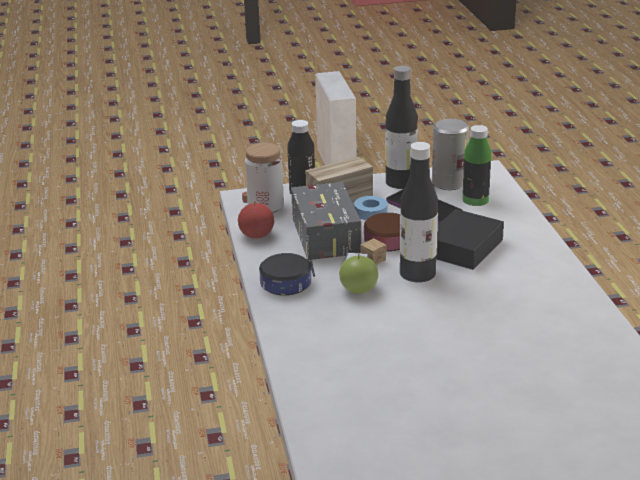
The additional distance from the camera to pixel (528, 170), beyond the can at pixel (384, 229), is 1.75 m.
The estimated depth of the cube at pixel (374, 250) from the camera is 1.83 m.
From the lens, the bottle at pixel (300, 154) is about 2.03 m away.
Comparing how far pixel (397, 196) and pixel (123, 210) are from the camera, the farther is pixel (123, 210).
In camera coordinates, pixel (300, 146) has a depth of 2.02 m.
Comparing pixel (246, 167) and pixel (587, 266), the more distant object is pixel (587, 266).
